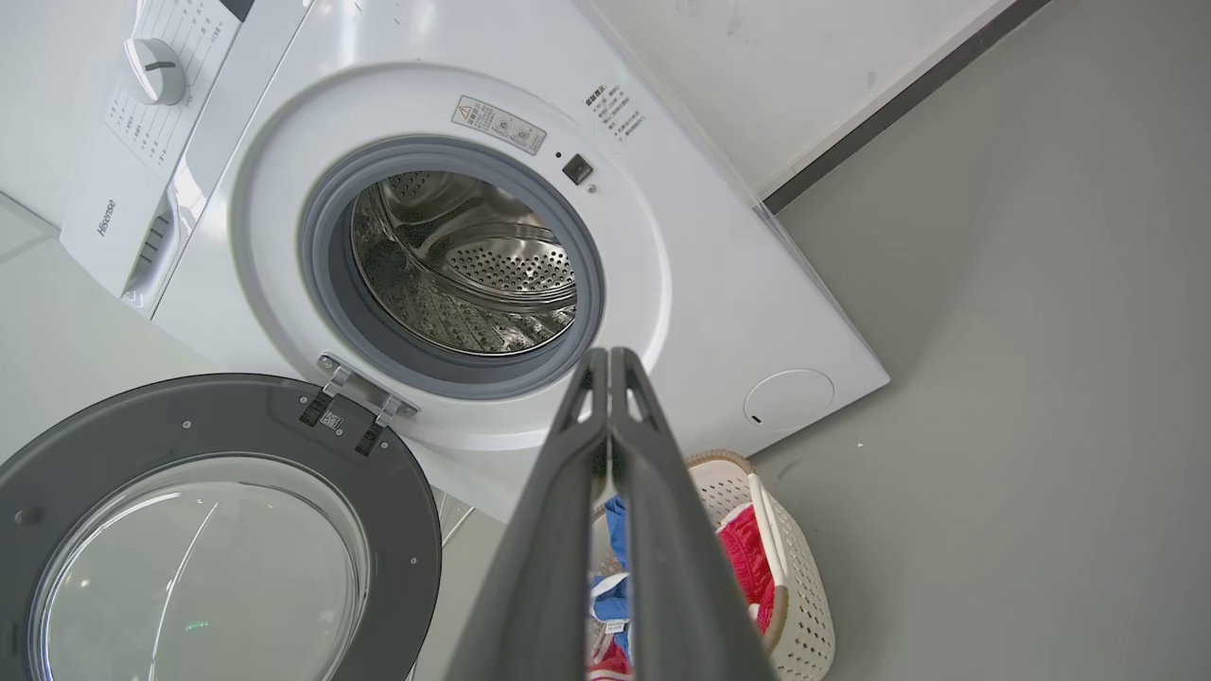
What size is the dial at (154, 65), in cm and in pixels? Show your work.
Physical span: about 5.4 cm
Edges: (154, 39), (154, 104)
Span in pixels = 104 - 39 = 65 px
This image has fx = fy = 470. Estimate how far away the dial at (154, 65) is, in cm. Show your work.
Depth = focal length * physical span / span in pixels = 470 * 5.4 / 65 = 39.0 cm
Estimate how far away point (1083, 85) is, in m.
0.651
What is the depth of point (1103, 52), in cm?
65.6
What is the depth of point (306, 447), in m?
0.548
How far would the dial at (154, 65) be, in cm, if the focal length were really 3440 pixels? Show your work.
Depth = focal length * physical span / span in pixels = 3440 * 5.4 / 65 = 285.8 cm
